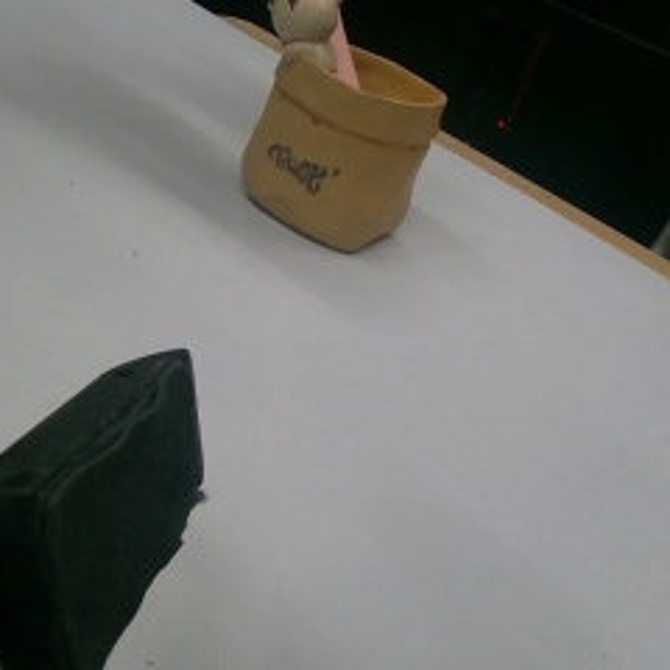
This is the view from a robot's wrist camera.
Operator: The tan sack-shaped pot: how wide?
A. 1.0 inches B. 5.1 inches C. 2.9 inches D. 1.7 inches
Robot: C
